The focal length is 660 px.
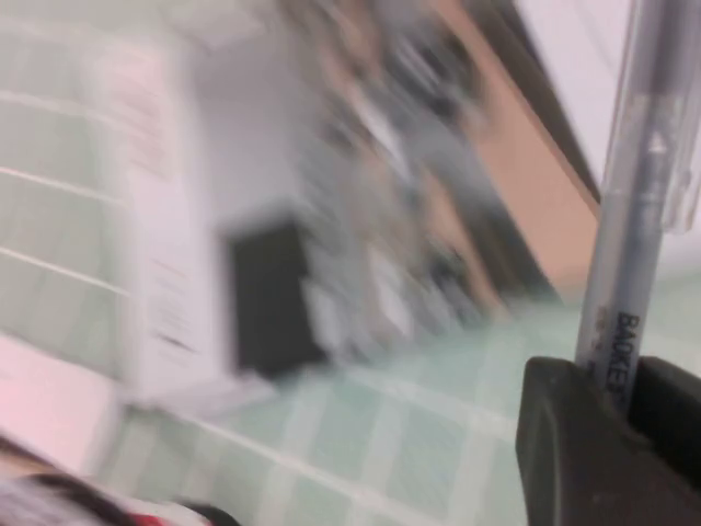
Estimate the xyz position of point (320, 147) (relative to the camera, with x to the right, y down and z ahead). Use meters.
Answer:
(-0.012, -0.065, 0.344)

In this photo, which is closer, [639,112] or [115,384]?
[639,112]

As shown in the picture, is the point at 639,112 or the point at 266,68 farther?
the point at 266,68

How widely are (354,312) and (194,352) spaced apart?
0.085 m

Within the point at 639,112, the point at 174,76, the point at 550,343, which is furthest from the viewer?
the point at 174,76

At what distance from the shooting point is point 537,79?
0.315 metres

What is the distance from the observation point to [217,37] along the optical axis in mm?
398

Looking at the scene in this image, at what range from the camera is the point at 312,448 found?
0.304 m

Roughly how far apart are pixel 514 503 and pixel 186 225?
0.693 feet

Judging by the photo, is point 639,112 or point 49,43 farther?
point 49,43

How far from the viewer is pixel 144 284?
0.354m

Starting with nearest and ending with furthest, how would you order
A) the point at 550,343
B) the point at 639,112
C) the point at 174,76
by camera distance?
the point at 639,112 < the point at 550,343 < the point at 174,76

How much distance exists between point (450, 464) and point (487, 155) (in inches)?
5.56

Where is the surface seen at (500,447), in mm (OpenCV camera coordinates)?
(68, 77, 291)

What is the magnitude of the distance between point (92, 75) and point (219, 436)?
0.246m

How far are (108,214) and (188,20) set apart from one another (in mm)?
133

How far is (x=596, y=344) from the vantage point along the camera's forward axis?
0.353 ft

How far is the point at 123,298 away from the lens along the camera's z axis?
35.7 centimetres

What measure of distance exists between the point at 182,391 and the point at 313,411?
0.227 ft

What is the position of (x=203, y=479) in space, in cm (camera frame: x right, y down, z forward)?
(-6.6, 9.7, 31.2)

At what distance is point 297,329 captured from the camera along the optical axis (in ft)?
1.041

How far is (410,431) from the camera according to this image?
0.301m

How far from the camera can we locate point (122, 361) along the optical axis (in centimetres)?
34.6
